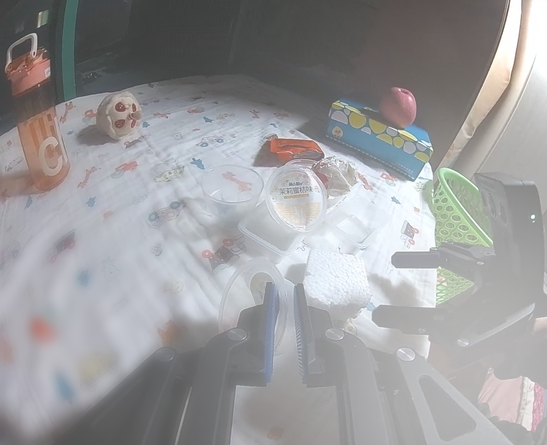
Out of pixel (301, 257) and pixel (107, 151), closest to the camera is pixel (301, 257).
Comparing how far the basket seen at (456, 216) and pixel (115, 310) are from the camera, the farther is the basket seen at (456, 216).
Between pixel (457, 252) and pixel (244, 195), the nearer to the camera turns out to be pixel (457, 252).
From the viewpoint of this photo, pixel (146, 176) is 285 millimeters away.
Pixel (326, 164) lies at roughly 282 millimeters from the camera.
